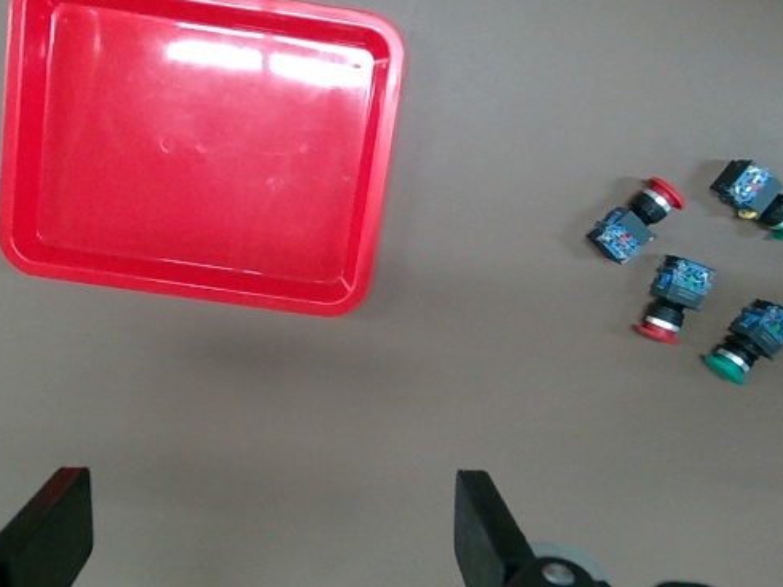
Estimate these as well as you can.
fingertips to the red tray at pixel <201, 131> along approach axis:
15.9 inches.
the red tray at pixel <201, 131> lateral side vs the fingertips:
Left.
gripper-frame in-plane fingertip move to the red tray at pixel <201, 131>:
Left by 3.6 inches / up by 5.2 inches.
